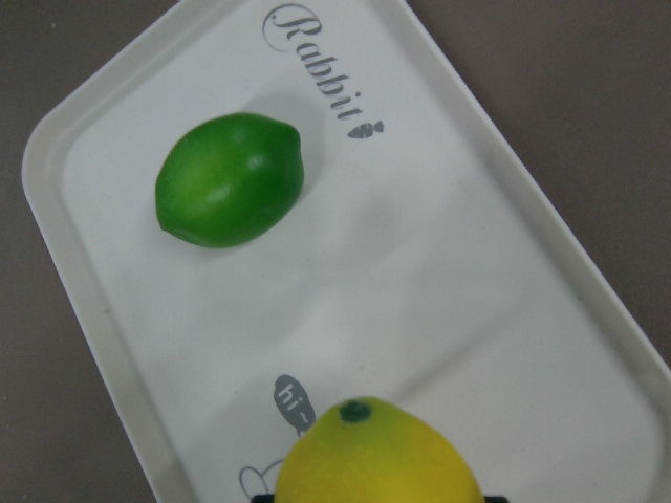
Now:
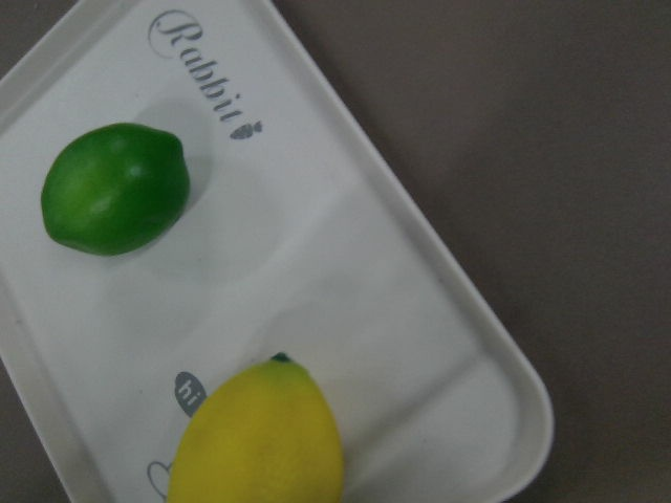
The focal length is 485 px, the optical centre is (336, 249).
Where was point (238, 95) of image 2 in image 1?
[358, 93]
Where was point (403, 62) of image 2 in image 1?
[541, 65]
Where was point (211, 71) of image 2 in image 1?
[329, 67]
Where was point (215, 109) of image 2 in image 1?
[332, 106]
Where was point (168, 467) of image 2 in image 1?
[262, 474]
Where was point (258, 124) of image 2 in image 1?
[379, 124]
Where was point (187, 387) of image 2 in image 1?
[288, 391]
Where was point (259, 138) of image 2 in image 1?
[379, 139]
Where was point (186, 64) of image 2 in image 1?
[302, 58]
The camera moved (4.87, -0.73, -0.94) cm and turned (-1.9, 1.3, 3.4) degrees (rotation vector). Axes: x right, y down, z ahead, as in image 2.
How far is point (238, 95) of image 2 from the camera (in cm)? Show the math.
Match in image 1: (358, 93)
Lens distortion: small
Without the rotation = (358, 93) rotated by (1.9, -1.3, -3.4) degrees = (337, 74)
Disparity in x = 337 − 238 = 99 px
Pixels from centre = 337 − 336 = 1 px
Depth = (focal length × move right − pixels from centre × move ahead) ÷ disparity = (485 × 4.87 − 1 × (-0.94)) ÷ 99 = (2361.95 − (-0.94)) ÷ 99 = 2362.89 ÷ 99 = 23.9 cm
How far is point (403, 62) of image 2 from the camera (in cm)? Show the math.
Match in image 1: (541, 65)
Lens distortion: small
Without the rotation = (541, 65) rotated by (1.9, -1.3, -3.4) degrees = (519, 37)
Disparity in x = 519 − 403 = 116 px
Pixels from centre = 519 − 336 = 183 px
Depth = (focal length × move right − pixels from centre × move ahead) ÷ disparity = (485 × 4.87 − 183 × (-0.94)) ÷ 116 = (2361.95 − (-172.02)) ÷ 116 = 2533.97 ÷ 116 = 21.8 cm
